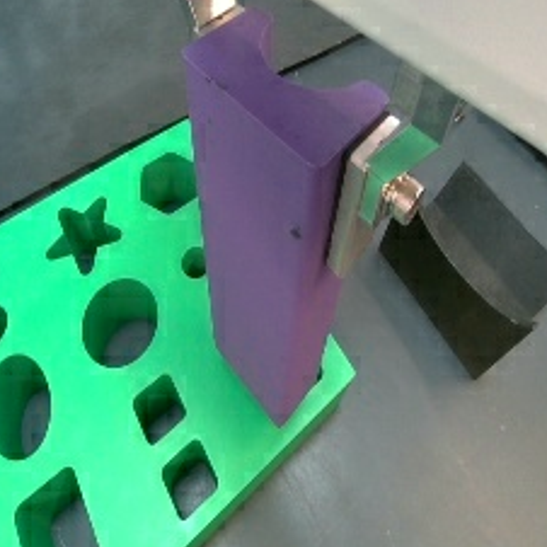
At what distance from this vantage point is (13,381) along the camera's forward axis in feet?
0.85

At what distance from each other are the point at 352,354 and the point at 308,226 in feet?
0.73

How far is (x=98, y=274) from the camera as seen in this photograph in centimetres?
27.7

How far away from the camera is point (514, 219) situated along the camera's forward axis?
0.35 meters

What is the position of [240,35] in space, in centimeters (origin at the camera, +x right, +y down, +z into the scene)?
(-1.1, -6.2, 12.9)

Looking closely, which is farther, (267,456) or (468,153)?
(468,153)

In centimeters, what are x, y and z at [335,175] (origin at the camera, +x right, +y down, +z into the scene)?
(1.8, -2.1, 11.0)

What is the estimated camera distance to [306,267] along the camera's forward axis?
0.13 metres

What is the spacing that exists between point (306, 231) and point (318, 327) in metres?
0.07

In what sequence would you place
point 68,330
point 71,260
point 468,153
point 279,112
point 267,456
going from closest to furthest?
1. point 279,112
2. point 267,456
3. point 68,330
4. point 71,260
5. point 468,153

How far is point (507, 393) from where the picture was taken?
0.32 m

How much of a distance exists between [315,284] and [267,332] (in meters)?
0.04

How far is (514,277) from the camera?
0.35 metres

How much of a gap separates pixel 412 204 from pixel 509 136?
438 millimetres

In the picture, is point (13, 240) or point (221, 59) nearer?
point (221, 59)

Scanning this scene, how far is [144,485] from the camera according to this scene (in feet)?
0.73

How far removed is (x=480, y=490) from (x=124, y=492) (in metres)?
0.25

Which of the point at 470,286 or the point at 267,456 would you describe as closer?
the point at 267,456

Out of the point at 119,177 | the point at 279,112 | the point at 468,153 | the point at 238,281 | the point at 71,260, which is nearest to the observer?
the point at 279,112

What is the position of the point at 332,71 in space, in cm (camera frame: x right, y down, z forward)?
(7.5, -19.2, 47.6)

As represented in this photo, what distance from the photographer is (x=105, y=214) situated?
0.30 m

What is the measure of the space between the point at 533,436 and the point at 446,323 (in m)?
0.09

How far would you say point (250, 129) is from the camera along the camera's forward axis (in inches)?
4.48
